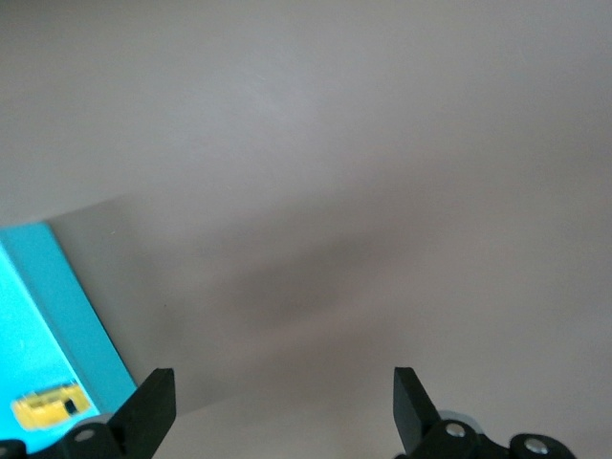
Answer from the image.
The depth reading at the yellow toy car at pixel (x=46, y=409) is 50.7 centimetres.
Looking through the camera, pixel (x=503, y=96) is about 49.4 centimetres away.
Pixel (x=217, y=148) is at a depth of 48.0 centimetres.
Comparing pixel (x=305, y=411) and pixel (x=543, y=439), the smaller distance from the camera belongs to pixel (x=543, y=439).
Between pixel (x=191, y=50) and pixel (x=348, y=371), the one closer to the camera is pixel (x=191, y=50).
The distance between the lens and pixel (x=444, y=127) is 49.7 centimetres.
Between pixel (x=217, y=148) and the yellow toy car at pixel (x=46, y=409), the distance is 43.0 centimetres.
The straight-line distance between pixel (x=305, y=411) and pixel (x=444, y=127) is 47.0 centimetres.
